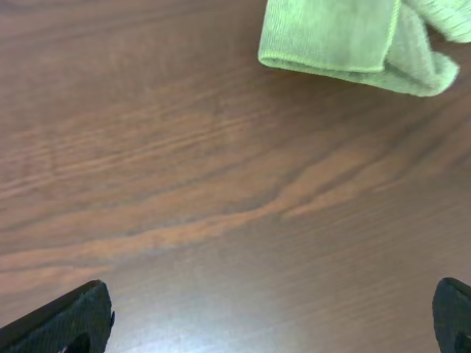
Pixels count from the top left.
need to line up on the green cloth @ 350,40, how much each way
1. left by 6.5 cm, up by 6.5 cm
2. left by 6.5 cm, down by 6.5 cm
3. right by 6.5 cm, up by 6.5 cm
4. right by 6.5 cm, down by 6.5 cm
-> 3
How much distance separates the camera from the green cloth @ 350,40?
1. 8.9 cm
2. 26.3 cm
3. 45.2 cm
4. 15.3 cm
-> 2
